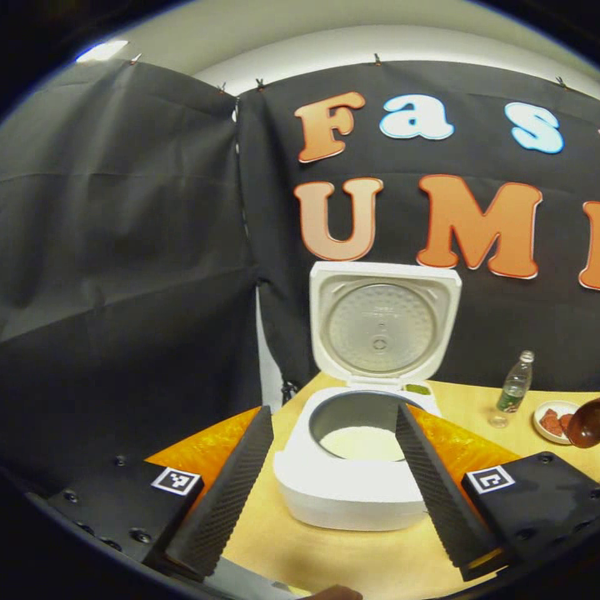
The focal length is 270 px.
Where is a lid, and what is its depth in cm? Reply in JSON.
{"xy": [382, 305], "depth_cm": 42.8}
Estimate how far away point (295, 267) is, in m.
1.05
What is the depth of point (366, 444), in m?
0.44
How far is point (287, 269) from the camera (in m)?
1.07
